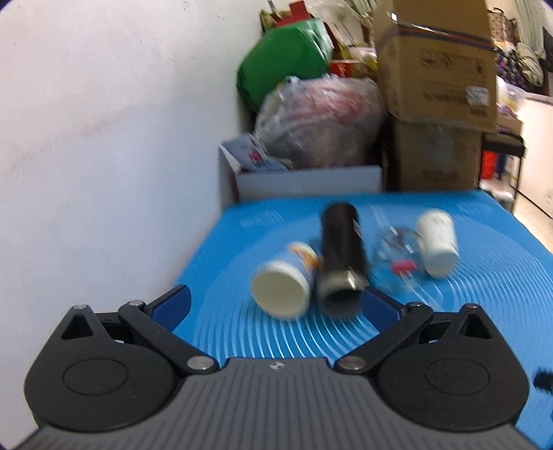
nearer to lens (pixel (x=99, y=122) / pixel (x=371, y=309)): pixel (x=371, y=309)
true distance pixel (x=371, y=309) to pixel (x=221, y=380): 0.090 m
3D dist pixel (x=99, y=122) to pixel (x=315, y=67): 0.584 m
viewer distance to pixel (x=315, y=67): 0.616 m
